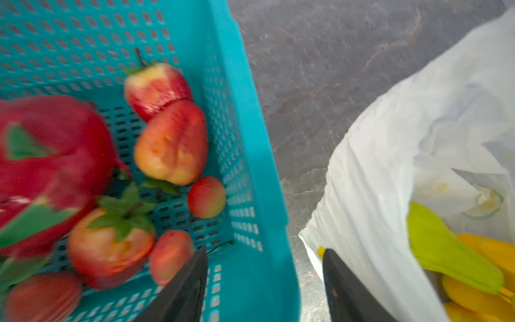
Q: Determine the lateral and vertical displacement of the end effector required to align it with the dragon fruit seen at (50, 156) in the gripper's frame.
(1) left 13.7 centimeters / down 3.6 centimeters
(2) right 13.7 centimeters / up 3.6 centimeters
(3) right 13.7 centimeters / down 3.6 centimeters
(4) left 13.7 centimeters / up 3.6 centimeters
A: 4
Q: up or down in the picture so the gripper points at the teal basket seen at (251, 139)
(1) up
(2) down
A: 1
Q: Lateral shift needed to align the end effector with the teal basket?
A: Left 0.5 centimeters
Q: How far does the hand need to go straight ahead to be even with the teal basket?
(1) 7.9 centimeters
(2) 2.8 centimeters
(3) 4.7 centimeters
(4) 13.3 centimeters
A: 3
